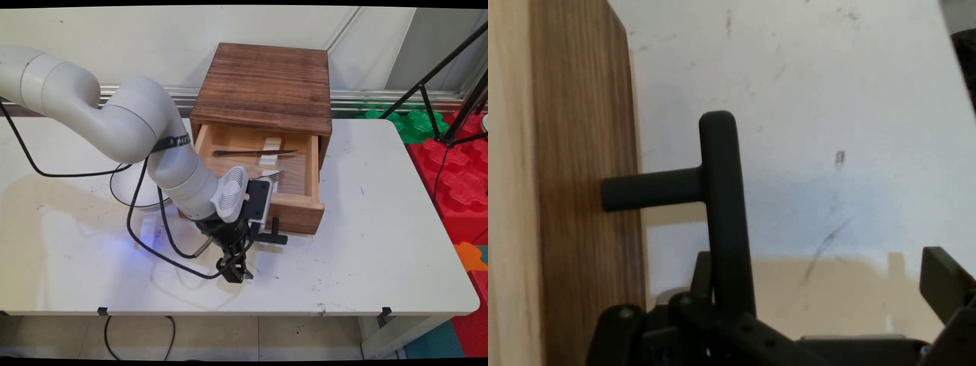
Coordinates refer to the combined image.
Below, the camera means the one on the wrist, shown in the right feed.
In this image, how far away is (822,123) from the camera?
24.5 centimetres

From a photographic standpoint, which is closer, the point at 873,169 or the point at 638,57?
the point at 873,169

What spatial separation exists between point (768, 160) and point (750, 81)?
0.04 m

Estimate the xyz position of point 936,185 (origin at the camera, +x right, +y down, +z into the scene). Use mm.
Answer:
(103, 2, 234)

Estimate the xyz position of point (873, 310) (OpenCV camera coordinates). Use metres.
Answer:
(0.070, 0.064, 0.230)

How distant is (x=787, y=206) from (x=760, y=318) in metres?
0.06

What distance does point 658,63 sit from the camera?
25.9 cm

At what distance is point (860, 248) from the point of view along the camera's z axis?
0.769 feet

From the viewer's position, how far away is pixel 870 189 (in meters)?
0.24

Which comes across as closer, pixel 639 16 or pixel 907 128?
pixel 907 128

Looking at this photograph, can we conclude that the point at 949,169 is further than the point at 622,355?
Yes

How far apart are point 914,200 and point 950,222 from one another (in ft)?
0.07

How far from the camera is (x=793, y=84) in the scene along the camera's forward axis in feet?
0.82

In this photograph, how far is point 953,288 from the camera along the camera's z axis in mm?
144

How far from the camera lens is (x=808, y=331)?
0.23 metres

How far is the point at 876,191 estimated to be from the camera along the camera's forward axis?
23.7 cm

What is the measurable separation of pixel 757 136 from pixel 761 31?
59mm

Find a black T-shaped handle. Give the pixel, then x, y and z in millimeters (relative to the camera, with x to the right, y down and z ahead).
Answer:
[717, 191], at (-6, 3, 170)
